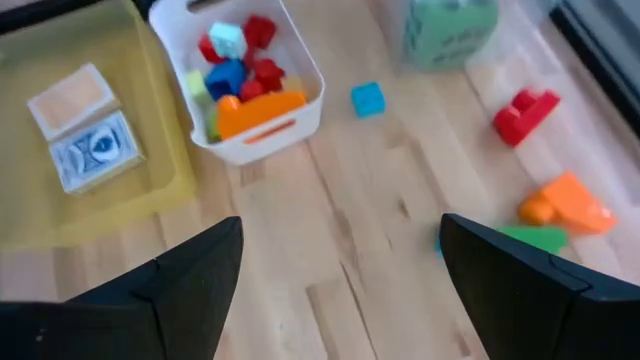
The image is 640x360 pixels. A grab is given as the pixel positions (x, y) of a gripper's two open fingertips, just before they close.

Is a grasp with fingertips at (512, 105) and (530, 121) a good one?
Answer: No

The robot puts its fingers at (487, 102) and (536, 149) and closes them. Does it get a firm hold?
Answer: Yes

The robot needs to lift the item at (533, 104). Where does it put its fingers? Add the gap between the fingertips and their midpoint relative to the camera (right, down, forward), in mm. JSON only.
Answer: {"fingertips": [[497, 100], [539, 133]], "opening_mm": 59, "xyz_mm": [228, -69, 369]}

